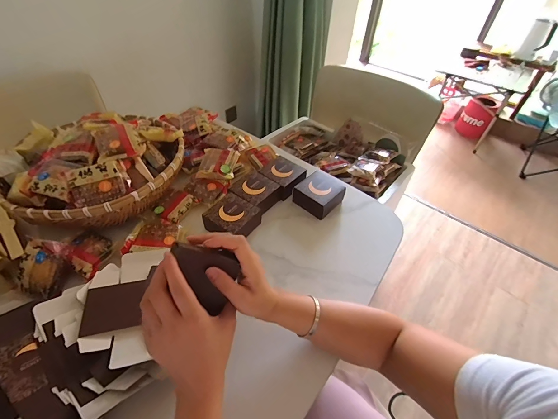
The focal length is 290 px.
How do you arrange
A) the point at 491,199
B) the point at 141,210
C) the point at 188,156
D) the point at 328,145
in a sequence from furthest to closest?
1. the point at 491,199
2. the point at 328,145
3. the point at 188,156
4. the point at 141,210

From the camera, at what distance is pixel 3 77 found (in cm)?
109.4

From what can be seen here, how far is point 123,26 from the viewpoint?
1299 millimetres

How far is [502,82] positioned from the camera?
1.714m

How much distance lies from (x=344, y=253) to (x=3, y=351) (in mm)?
540

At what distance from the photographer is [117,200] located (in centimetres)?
52.2

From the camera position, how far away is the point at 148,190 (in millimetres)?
550

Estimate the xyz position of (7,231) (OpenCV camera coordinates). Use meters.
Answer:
(-0.497, 0.041, 0.529)

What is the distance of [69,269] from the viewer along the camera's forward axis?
19.68 inches

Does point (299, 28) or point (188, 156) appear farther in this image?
point (299, 28)

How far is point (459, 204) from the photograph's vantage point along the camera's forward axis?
1815 mm

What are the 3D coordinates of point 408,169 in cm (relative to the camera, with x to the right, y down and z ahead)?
(41.3, -12.6, 92.2)

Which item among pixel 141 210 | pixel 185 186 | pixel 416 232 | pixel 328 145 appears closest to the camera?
pixel 141 210

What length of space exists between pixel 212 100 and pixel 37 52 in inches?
30.27

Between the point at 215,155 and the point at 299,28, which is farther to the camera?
the point at 299,28

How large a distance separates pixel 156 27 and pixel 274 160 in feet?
3.702

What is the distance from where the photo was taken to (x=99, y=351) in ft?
1.263

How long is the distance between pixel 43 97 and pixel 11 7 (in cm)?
31.1

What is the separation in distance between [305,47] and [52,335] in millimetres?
1351

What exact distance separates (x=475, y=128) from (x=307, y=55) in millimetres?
1333

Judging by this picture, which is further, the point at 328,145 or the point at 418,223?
the point at 418,223

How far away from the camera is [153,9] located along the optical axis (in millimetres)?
1312

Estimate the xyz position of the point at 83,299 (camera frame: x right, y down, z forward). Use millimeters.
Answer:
(-300, 139, 445)
